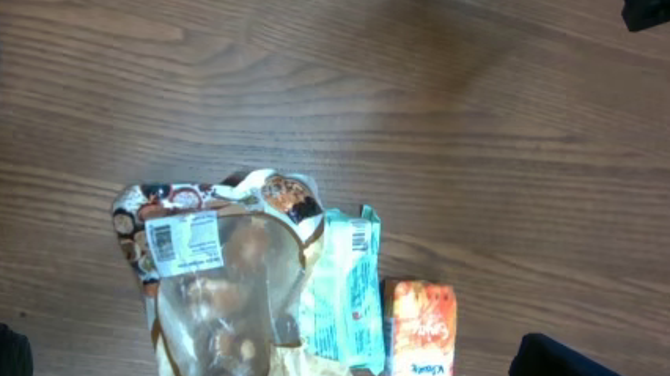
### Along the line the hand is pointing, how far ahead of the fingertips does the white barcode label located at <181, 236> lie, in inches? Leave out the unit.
8.5

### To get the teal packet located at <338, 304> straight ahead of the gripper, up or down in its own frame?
down

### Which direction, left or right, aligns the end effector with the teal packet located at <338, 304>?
right

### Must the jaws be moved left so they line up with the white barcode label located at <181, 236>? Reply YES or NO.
YES

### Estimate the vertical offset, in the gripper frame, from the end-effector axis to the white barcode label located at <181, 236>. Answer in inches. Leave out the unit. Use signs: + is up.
-4.5

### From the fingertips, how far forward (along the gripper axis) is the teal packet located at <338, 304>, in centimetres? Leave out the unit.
22.4

